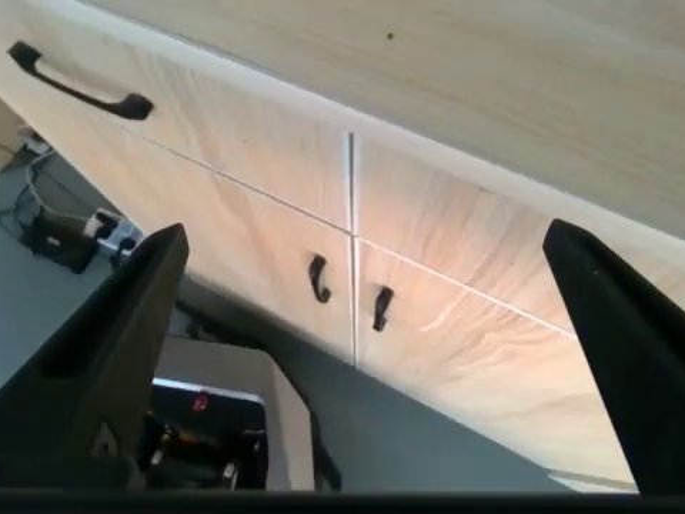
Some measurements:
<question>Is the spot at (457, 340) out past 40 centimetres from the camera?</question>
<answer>yep</answer>
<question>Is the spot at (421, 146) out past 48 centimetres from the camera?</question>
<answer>nope</answer>
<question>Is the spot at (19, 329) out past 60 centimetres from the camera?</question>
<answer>yep</answer>
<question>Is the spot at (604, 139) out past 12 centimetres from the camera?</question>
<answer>yep</answer>
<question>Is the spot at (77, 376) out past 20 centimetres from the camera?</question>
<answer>nope</answer>
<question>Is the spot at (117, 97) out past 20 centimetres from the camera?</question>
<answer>yep</answer>
